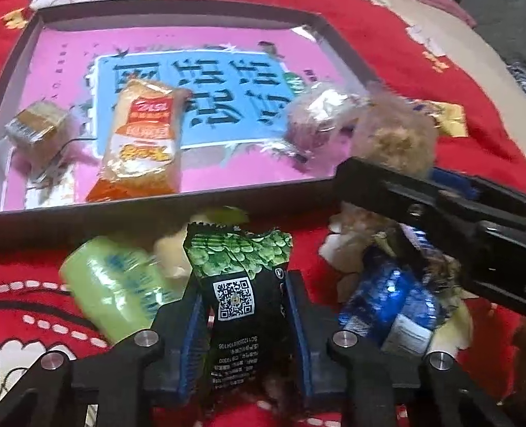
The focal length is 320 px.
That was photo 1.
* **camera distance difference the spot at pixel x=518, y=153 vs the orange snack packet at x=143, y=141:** 19.4 centimetres.
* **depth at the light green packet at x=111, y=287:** 12.8 centimetres.
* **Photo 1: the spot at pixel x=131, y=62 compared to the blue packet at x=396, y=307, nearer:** The blue packet at x=396, y=307.
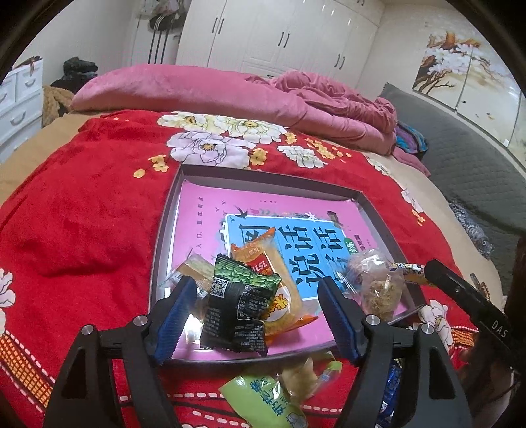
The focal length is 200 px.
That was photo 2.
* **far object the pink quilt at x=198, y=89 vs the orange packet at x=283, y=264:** The pink quilt.
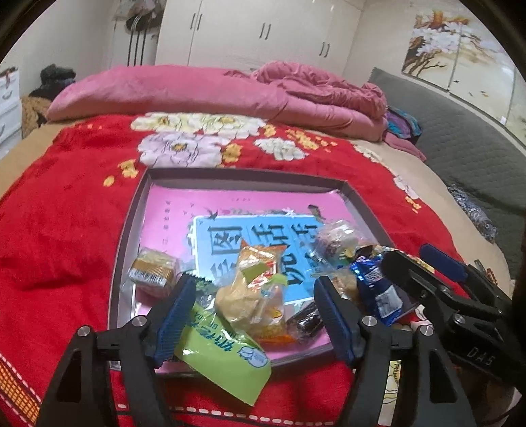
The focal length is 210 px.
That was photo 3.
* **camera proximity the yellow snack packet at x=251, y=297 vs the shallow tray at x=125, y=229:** The yellow snack packet.
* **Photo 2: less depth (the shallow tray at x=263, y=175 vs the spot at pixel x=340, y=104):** The shallow tray at x=263, y=175.
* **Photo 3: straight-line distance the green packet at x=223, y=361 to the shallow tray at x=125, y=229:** 14.2 centimetres.
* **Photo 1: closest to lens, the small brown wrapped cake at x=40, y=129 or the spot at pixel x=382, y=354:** The spot at pixel x=382, y=354.
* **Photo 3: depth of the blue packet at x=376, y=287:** 14.5 centimetres.
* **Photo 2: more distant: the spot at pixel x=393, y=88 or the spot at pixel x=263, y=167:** The spot at pixel x=393, y=88.
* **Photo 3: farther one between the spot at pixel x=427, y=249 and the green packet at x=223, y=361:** The spot at pixel x=427, y=249.
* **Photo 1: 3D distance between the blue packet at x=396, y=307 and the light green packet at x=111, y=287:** 14.1 centimetres.
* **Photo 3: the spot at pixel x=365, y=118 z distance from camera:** 80.4 centimetres.
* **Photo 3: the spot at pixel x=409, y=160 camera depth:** 91.5 centimetres.
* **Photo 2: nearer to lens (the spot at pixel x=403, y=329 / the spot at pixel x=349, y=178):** The spot at pixel x=403, y=329.
